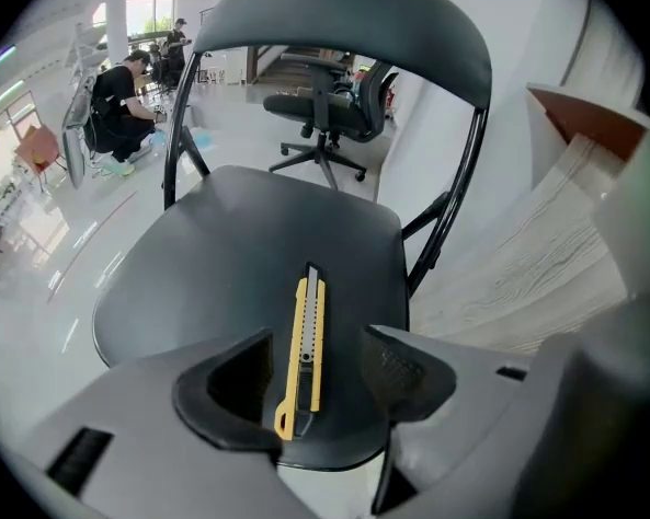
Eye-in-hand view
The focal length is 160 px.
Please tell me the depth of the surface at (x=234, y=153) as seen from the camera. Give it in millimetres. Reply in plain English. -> Measured from the camera, the surface at (x=234, y=153) is 999 millimetres away.
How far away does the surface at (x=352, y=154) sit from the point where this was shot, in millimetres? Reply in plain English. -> The z-distance from the camera to the surface at (x=352, y=154) is 1060 millimetres.
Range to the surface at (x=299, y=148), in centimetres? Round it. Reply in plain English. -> The distance between the lens and the surface at (x=299, y=148) is 101 centimetres.
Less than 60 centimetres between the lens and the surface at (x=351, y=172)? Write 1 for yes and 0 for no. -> 0
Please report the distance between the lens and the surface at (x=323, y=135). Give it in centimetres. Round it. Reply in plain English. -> In this image, the depth of the surface at (x=323, y=135) is roughly 81 centimetres.
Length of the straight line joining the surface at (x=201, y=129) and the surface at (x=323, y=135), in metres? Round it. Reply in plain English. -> A straight line from the surface at (x=201, y=129) to the surface at (x=323, y=135) would be 1.42 metres long.
